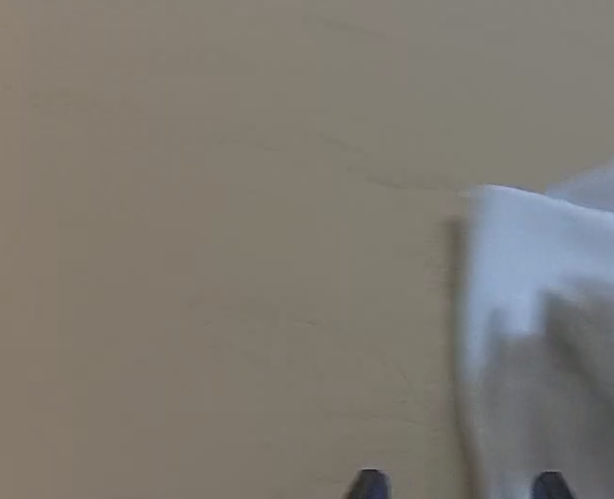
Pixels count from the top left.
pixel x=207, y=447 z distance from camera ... 209 mm
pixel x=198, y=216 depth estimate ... 257 mm
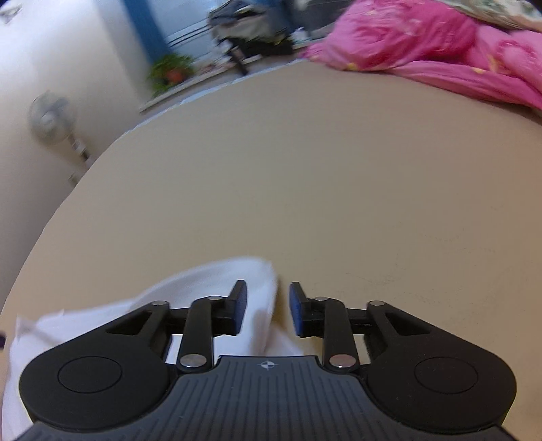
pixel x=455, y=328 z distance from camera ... 149 mm
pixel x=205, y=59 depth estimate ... 1823 mm
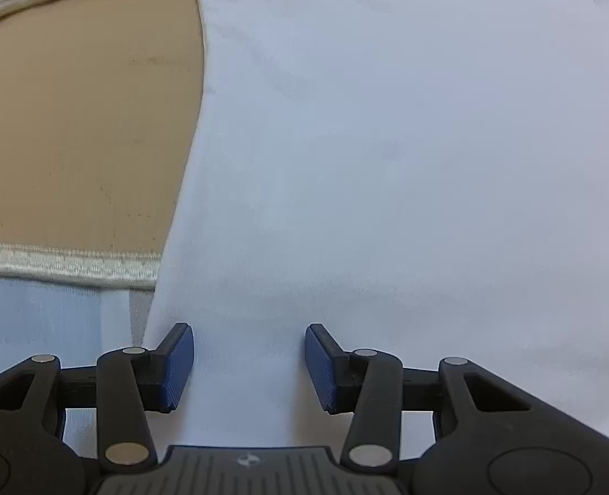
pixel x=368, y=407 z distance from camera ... 80 mm
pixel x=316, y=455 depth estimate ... 63 mm
